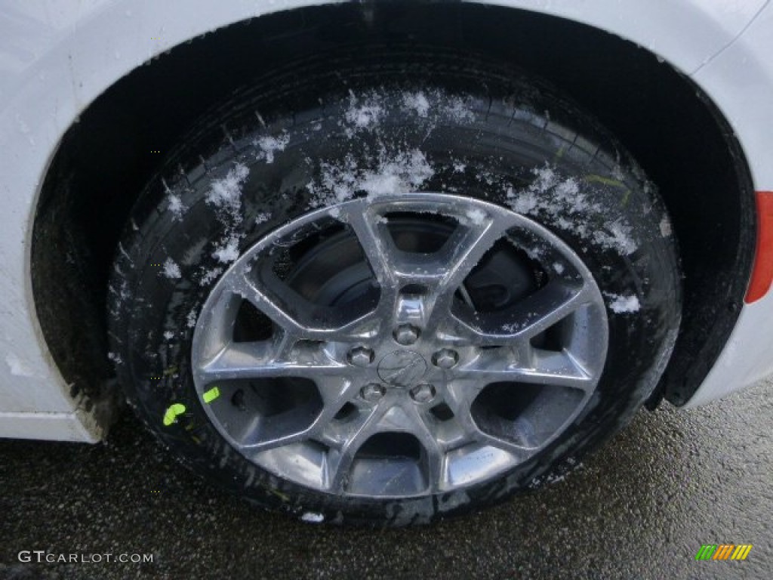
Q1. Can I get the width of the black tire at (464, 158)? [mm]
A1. 656 millimeters

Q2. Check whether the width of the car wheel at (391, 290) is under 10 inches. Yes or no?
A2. no

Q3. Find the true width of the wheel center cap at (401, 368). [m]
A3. 0.062 meters

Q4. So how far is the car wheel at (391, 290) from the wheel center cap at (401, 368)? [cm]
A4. 12.7 centimeters

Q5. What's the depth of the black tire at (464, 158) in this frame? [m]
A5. 1.177 meters

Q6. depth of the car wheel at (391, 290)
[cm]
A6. 124.2 centimeters

